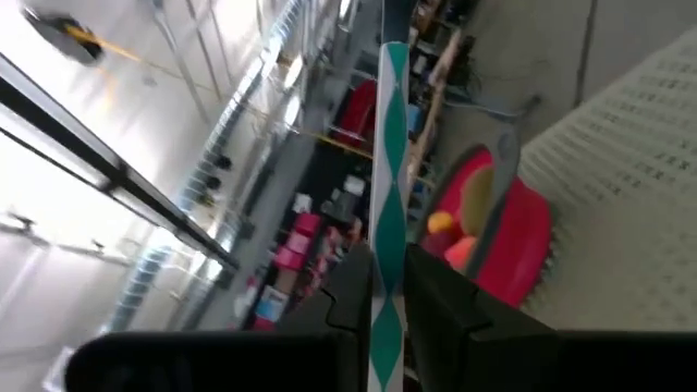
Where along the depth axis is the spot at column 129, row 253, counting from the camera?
I'd say 376.7 centimetres.
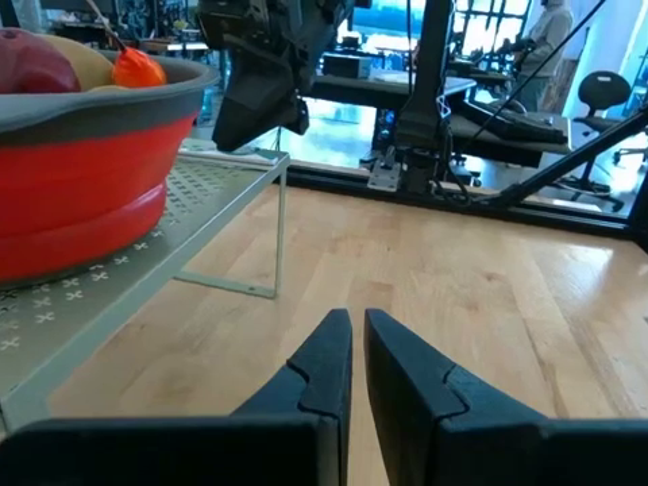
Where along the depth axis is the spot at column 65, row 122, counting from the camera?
I'd say 13.1 centimetres.
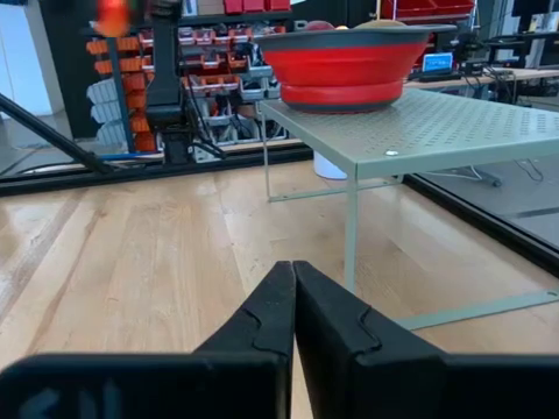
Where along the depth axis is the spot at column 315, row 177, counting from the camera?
I'd say 68.8 centimetres.
